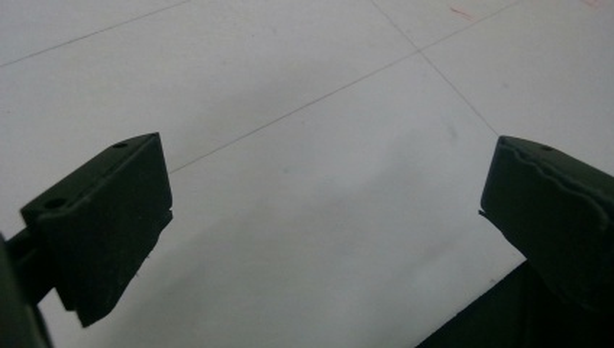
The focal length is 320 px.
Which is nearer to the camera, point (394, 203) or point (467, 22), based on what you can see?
point (394, 203)

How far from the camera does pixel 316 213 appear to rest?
13.0 cm

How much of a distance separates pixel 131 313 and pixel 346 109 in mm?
122

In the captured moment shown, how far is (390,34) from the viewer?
17.2 cm

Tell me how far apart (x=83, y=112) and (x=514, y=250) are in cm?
19.8

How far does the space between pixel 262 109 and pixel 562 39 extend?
6.89 inches

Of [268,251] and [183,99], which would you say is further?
[183,99]

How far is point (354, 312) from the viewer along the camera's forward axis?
116mm

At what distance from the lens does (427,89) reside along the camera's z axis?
0.159 m

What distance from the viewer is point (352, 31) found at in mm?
172

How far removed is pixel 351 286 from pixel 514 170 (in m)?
0.071

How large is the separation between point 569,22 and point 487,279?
0.166 meters

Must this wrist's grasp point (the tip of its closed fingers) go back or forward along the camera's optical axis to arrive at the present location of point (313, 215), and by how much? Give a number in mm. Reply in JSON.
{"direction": "forward", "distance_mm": 22}

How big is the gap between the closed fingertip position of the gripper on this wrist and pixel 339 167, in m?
0.033

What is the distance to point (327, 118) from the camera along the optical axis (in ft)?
0.488

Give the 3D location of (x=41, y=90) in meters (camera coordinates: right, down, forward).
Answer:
(-0.124, -0.039, 0.145)

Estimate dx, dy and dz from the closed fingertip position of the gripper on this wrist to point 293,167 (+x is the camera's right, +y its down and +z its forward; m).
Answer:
(-0.011, 0.002, 0.030)

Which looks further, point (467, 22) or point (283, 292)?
point (467, 22)

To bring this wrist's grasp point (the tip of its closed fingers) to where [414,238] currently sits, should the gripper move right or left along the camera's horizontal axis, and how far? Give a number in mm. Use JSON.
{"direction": "right", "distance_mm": 39}

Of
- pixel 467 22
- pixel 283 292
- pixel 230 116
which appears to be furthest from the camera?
pixel 467 22

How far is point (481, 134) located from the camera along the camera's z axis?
150 millimetres

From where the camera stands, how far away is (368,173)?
139 mm

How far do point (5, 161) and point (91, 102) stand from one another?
0.041m

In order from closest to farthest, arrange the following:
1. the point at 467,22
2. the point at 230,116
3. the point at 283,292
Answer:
the point at 283,292 → the point at 230,116 → the point at 467,22

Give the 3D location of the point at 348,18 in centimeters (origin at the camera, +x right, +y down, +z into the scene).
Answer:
(2.3, -8.8, 17.6)

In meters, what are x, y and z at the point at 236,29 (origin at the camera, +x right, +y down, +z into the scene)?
(-0.038, -0.077, 0.168)

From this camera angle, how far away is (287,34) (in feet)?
0.553
